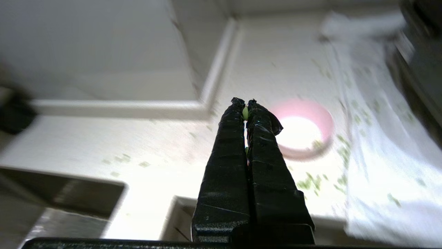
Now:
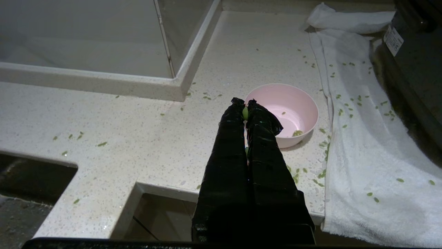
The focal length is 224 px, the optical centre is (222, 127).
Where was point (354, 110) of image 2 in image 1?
[371, 115]
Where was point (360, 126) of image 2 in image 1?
[378, 132]
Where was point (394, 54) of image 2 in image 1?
[407, 61]
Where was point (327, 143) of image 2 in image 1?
[346, 151]
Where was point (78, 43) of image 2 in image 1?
[119, 80]
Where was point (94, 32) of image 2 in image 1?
[132, 70]
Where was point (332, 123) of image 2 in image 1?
[349, 129]
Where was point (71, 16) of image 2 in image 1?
[114, 60]
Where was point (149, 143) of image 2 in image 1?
[183, 161]
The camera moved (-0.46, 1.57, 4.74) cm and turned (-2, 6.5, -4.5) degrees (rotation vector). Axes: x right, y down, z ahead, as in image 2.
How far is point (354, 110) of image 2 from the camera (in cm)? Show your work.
In image 1: (371, 115)
Lens distortion: small
Without the rotation = (371, 115) rotated by (2, -6.5, 4.5) degrees = (338, 118)
Parallax in x = 338 - 354 = -16 px
Pixels from centre = 338 - 222 = 116 px
Depth = (focal length × move right - pixels from centre × move ahead) / parallax = (224 × (-0.46) - 116 × 4.74) / (-16) = (-103.04 - 549.84) / (-16) = -652.88 / (-16) = 40.8 cm
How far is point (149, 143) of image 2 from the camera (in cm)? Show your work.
In image 1: (183, 161)
Lens distortion: small
Without the rotation = (183, 161) rotated by (2, -6.5, 4.5) degrees = (154, 150)
Parallax in y = 150 - 143 = 7 px, too small to triangulate
Estimated depth ≈ 38.7 cm
